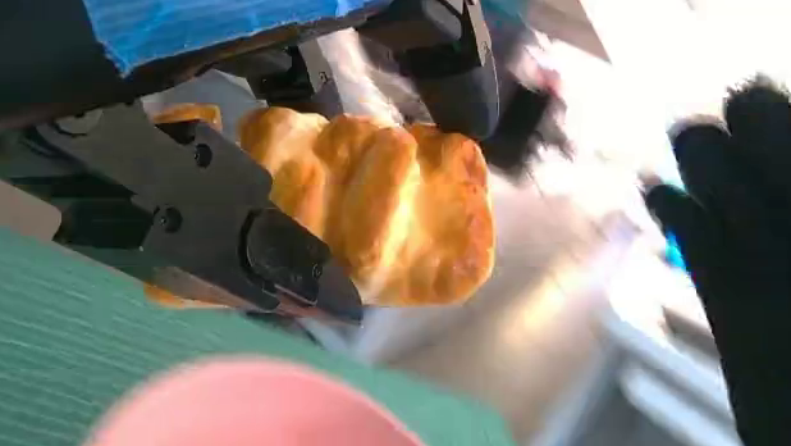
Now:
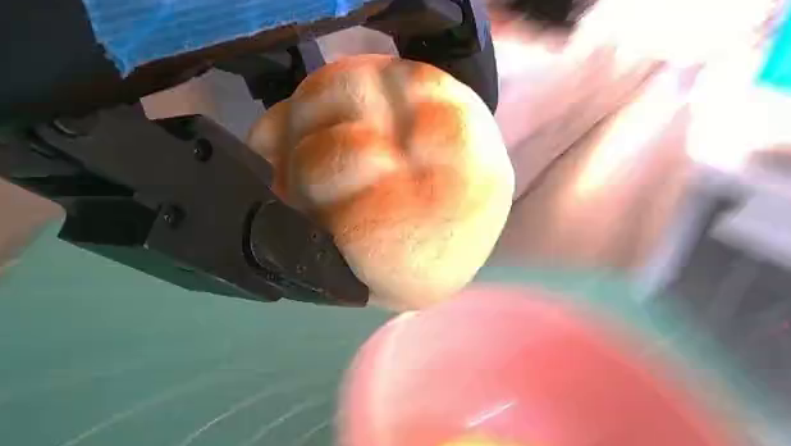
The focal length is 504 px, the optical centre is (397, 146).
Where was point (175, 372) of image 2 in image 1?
[17, 380]
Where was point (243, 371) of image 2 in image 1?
[90, 397]
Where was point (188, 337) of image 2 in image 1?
[49, 349]
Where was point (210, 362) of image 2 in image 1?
[59, 379]
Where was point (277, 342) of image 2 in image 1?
[139, 378]
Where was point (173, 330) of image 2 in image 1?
[36, 338]
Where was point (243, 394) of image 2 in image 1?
[79, 420]
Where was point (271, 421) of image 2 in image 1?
out of view
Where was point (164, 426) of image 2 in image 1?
out of view
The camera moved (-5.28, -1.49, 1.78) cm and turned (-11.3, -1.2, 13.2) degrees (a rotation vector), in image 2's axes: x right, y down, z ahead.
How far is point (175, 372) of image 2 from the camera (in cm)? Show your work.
Same point in image 1: (17, 380)
Lens distortion: small
Corrected for the turn = (17, 380) rotated by (11.3, 1.2, -13.2) degrees = (109, 336)
Parallax in x = 109 - 175 = -66 px
Pixels from centre = 109 - 397 = -288 px
Depth = (focal length · move right - pixels from centre · move ahead) / parallax = (504 · (-5.28) - (-288) · 1.78) / (-66) = (-2661.12 - (-512.64)) / (-66) = -2148.48 / (-66) = 32.6 cm
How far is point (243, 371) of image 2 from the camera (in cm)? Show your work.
Same point in image 1: (90, 397)
Lens distortion: small
Corrected for the turn = (90, 397) rotated by (11.3, 1.2, -13.2) degrees = (177, 336)
Parallax in x = 177 - 243 = -66 px
Pixels from centre = 177 - 397 = -220 px
Depth = (focal length · move right - pixels from centre · move ahead) / parallax = (504 · (-5.28) - (-220) · 1.78) / (-66) = (-2661.12 - (-391.6)) / (-66) = -2269.52 / (-66) = 34.4 cm
